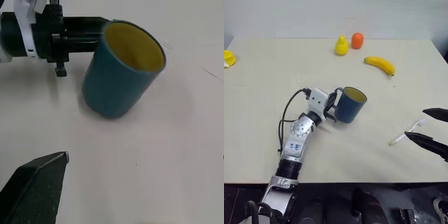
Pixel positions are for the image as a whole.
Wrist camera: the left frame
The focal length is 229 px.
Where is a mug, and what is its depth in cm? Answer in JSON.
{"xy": [120, 69], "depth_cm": 23.4}
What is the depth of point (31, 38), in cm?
23.7
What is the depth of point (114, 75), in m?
0.24
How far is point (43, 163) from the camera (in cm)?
8.0
